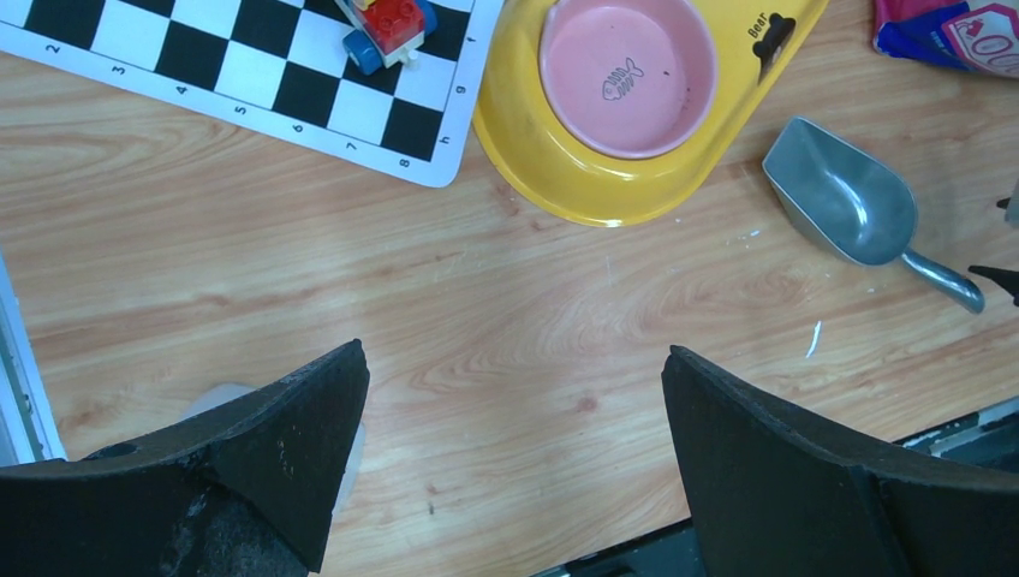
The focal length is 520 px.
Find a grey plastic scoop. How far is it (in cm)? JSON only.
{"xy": [847, 198], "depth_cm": 43.8}
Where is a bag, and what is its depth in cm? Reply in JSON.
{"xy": [946, 33], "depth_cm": 40.9}
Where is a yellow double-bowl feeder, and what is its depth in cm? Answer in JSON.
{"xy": [606, 153], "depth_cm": 35.2}
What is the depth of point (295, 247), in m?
0.35
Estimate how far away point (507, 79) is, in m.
0.35
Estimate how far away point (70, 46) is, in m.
0.32
